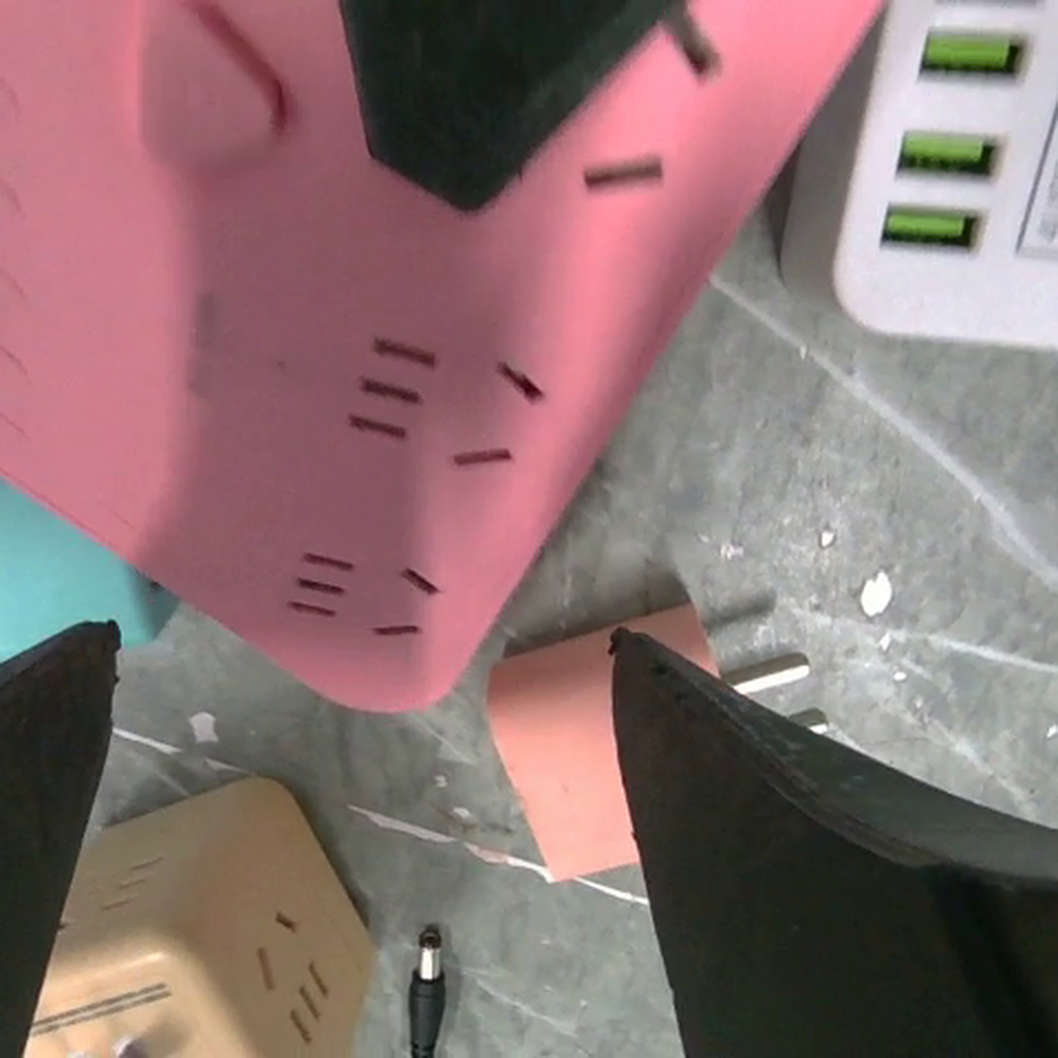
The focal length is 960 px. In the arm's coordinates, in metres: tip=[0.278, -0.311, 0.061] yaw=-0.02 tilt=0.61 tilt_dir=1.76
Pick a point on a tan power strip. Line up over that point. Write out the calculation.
Tan power strip: pixel (195, 926)
Spot straight below the gripper: (404, 557)
Error right in the picture ≈ -0.029 m
Error up in the picture ≈ -0.055 m
Picture right, in the arm's axes = (cos(yaw), sin(yaw)) = (cos(-0.02), sin(-0.02)) = (1.000, -0.020)
Picture up, in the arm's axes = (-sin(yaw), cos(yaw)) = (0.020, 1.000)
Move = error right × picture right + error up × picture up = -0.029 × (1.000, -0.020) + (-0.055) × (0.020, 1.000) = (-0.030, -0.054) m
Goal = tip + move = (0.278, -0.311) + (-0.030, -0.054) = (0.248, -0.365) m
Distance to move = √((-0.030)² + (-0.054)²) = 0.062 m
Lined up before moving (within 0.02 m)? 0.062 ≥ 0.02, so no
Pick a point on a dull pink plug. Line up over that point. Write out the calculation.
Dull pink plug: pixel (571, 761)
Spot straight below the gripper: (404, 557)
Error right in the picture ≈ 0.035 m
Error up in the picture ≈ -0.028 m
Picture right, in the arm's axes = (cos(yaw), sin(yaw)) = (cos(-0.02), sin(-0.02)) = (1.000, -0.020)
Picture up, in the arm's axes = (-sin(yaw), cos(yaw)) = (0.020, 1.000)
Move = error right × picture right + error up × picture up = 0.035 × (1.000, -0.020) + (-0.028) × (0.020, 1.000) = (0.034, -0.029) m
Goal = tip + move = (0.278, -0.311) + (0.034, -0.029) = (0.312, -0.340) m
Distance to move = √(0.034² + (-0.029)²) = 0.045 m
Lined up before moving (within 0.02 m)? 0.045 ≥ 0.02, so no
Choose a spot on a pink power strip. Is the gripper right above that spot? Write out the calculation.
Pink power strip: pixel (126, 265)
Spot straight below the gripper: (404, 557)
Error right in the picture ≈ -0.020 m
Error up in the picture ≈ 0.058 m
Picture right, in the arm's axes = (cos(yaw), sin(yaw)) = (cos(-0.02), sin(-0.02)) = (1.000, -0.020)
Picture up, in the arm's axes = (-sin(yaw), cos(yaw)) = (0.020, 1.000)
Move = error right × picture right + error up × picture up = -0.020 × (1.000, -0.020) + 0.058 × (0.020, 1.000) = (-0.019, 0.058) m
Goal = tip + move = (0.278, -0.311) + (-0.019, 0.058) = (0.259, -0.253) m
Distance to move = √((-0.019)² + 0.058²) = 0.061 m
Lined up (within 0.02 m)? 0.061 ≥ 0.02, so no
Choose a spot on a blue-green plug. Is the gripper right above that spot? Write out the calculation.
Blue-green plug: pixel (18, 563)
Spot straight below the gripper: (404, 557)
Error right in the picture ≈ -0.067 m
Error up in the picture ≈ 0.004 m
Picture right, in the arm's axes = (cos(yaw), sin(yaw)) = (cos(-0.02), sin(-0.02)) = (1.000, -0.020)
Picture up, in the arm's axes = (-sin(yaw), cos(yaw)) = (0.020, 1.000)
Move = error right × picture right + error up × picture up = -0.067 × (1.000, -0.020) + 0.004 × (0.020, 1.000) = (-0.067, 0.005) m
Goal = tip + move = (0.278, -0.311) + (-0.067, 0.005) = (0.211, -0.306) m
Distance to move = √((-0.067)² + 0.005²) = 0.067 m
Lined up (within 0.02 m)? 0.067 ≥ 0.02, so no
